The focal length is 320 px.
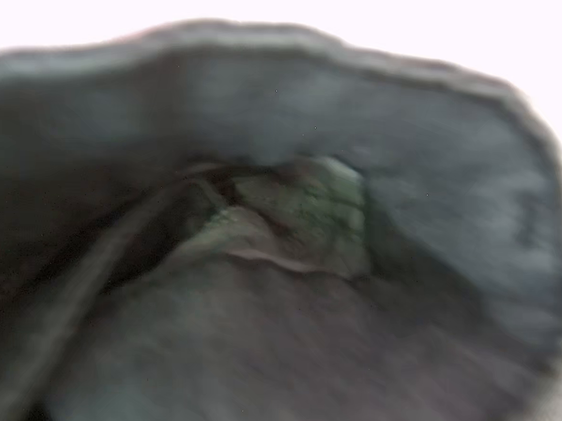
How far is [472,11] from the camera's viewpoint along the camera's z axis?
0.641 feet

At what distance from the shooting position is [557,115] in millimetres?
151

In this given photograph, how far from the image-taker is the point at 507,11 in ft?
0.598

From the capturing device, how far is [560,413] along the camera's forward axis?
0.119m

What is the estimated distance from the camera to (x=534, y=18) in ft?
0.567

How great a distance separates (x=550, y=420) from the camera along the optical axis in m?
0.120
